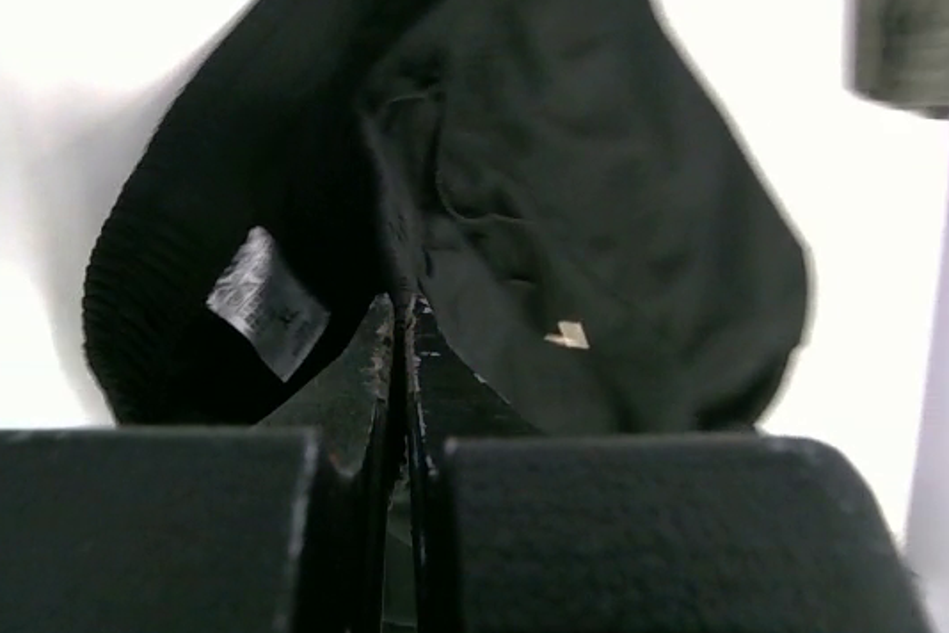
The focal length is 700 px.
<question>What would the white label measure tip to tip?
A) 4.0 in B) 1.8 in</question>
<answer>B</answer>
<question>I'd like to know the width of the white label.
A) 0.6 in B) 1.2 in</question>
<answer>B</answer>
<question>Camera-wise, the white label or the cloth, which is closer?
A) the cloth B) the white label</question>
<answer>B</answer>
<question>What is the distance between the white label @ [267, 303] and the cloth @ [594, 200], measured point to point?
A) 4.1 in B) 7.7 in</question>
<answer>B</answer>
